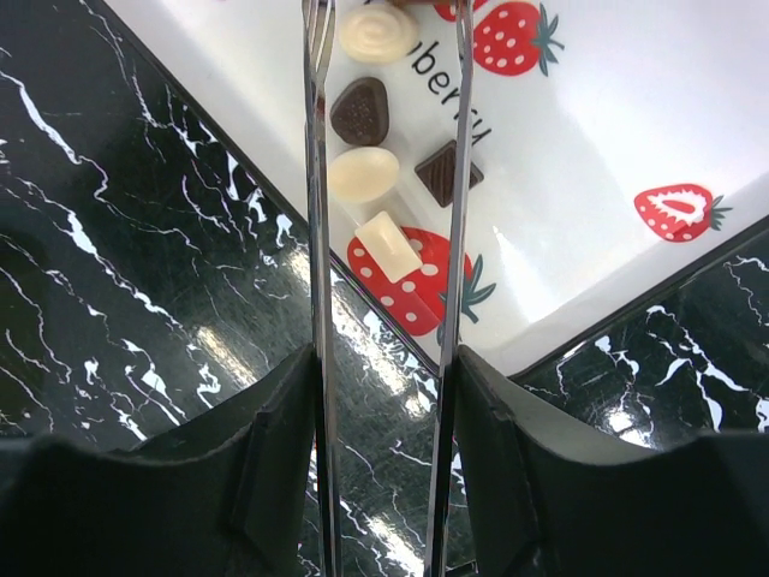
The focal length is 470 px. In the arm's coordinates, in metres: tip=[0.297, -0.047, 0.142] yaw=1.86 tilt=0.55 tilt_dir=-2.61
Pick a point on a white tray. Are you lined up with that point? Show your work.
White tray: at (625, 96)
Spot straight below the gripper: (415, 260)
Gap right in the picture ≈ 0.100 m
Gap up in the picture ≈ 0.083 m
Picture right, in the arm's axes = (cos(yaw), sin(yaw)) = (cos(1.86), sin(1.86)) = (-0.285, 0.958)
Picture up, in the arm's axes = (-sin(yaw), cos(yaw)) = (-0.958, -0.285)
Move = gap right × picture right + gap up × picture up = 0.100 × (-0.285, 0.958) + 0.083 × (-0.958, -0.285) = (-0.108, 0.072) m
Goal = tip + move = (0.297, -0.047) + (-0.108, 0.072) = (0.189, 0.025) m
Length of the move = √((-0.108)² + 0.072²) = 0.130 m
Lined up (within 0.02 m)? 0.130 ≥ 0.02, so no
